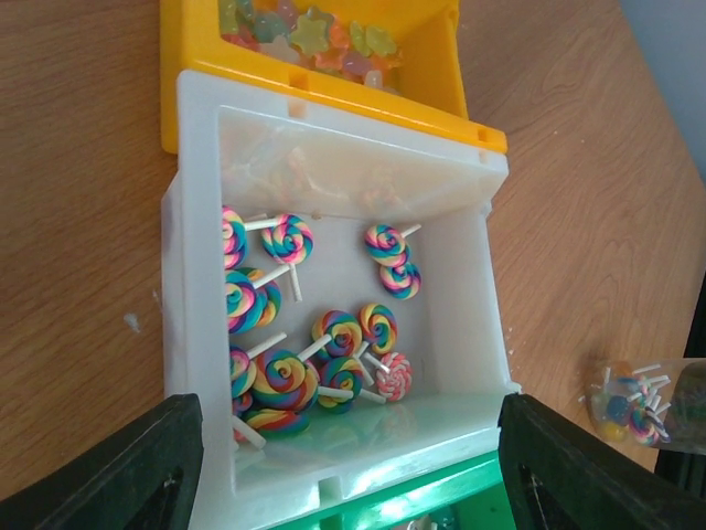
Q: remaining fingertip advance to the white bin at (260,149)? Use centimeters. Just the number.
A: 7.7
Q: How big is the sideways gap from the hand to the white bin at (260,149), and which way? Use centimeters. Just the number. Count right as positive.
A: -3.1
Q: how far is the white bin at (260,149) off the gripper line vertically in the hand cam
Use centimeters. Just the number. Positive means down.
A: -4.6
